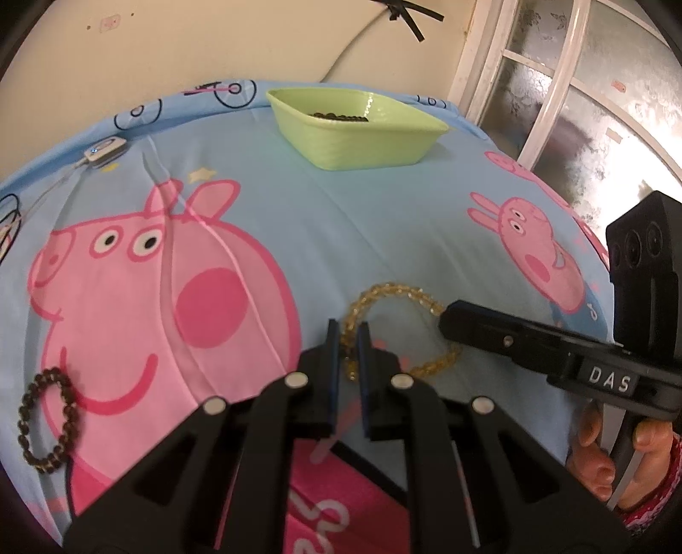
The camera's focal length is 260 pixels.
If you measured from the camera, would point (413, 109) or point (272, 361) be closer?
point (272, 361)
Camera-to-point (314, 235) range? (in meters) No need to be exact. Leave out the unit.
0.17
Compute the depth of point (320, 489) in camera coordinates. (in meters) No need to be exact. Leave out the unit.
0.08
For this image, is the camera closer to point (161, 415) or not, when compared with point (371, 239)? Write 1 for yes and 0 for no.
1
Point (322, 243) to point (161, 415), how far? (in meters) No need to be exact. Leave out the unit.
0.14
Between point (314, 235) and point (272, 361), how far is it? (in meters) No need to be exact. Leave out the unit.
0.09
